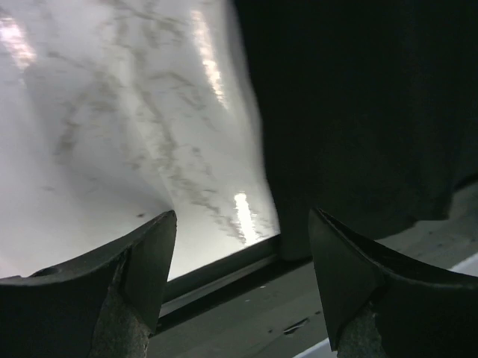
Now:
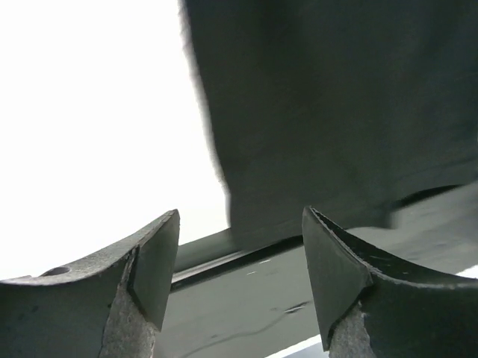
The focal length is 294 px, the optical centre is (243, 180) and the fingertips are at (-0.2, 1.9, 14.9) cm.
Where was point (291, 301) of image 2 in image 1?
[289, 321]
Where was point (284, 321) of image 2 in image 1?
[281, 342]
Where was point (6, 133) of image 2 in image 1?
out of view
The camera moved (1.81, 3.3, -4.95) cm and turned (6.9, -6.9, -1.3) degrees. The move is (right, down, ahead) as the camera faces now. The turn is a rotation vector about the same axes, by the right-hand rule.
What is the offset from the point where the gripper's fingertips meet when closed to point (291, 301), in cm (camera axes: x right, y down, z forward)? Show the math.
In image 1: (289, 321)
Lens distortion: small
With the camera's turn undone = (289, 321) rotated by (-6.9, 6.9, 1.3) degrees = (327, 374)
Parallax in y = 374 - 301 = 73 px
Pixels from centre = 374 - 180 = 194 px
Depth = (focal length * move down - pixels from centre * move ahead) / parallax = (294 * 3.3 - 194 * (-4.95)) / 73 = (970.2 - (-960.3)) / 73 = 1930.5 / 73 = 26.4 cm
Right of the camera ≈ 4.4 cm
Down from the camera ≈ 11.0 cm
From the fingertips = (right, down, depth) - fingertips = (4.4, 11.0, 26.4) - (-0.2, 1.9, 14.9) = (4.6, 9.1, 11.5) cm
Would the fingertips close on that exact spot? no
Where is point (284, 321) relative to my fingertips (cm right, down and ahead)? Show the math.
In image 1: (281, 342)
Lens distortion: small
With the camera's turn undone = (281, 342) rotated by (-6.9, 6.9, 1.3) degrees = (318, 398)
Parallax in y = 398 - 321 = 77 px
Pixels from centre = 398 - 180 = 218 px
Depth = (focal length * move down - pixels from centre * move ahead) / parallax = (294 * 3.3 - 218 * (-4.95)) / 77 = (970.2 - (-1079.1)) / 77 = 2049.3 / 77 = 26.6 cm
Right of the camera ≈ 3.8 cm
Down from the camera ≈ 13.0 cm
From the fingertips = (right, down, depth) - fingertips = (3.8, 13.0, 26.6) - (-0.2, 1.9, 14.9) = (4.0, 11.1, 11.7) cm
Would the fingertips close on that exact spot? no
